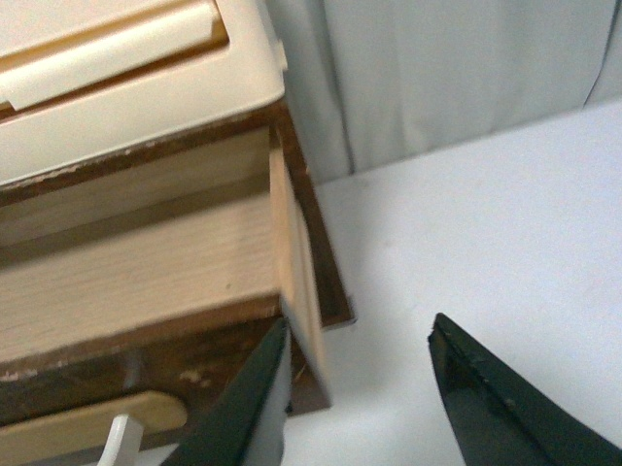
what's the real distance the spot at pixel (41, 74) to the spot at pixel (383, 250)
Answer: 0.366 m
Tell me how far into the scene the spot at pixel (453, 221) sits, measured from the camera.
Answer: 0.489 m
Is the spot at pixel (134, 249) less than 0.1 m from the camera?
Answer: No
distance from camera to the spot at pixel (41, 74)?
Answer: 0.221 m
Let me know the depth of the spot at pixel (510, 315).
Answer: 0.360 m
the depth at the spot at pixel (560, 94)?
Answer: 0.518 m
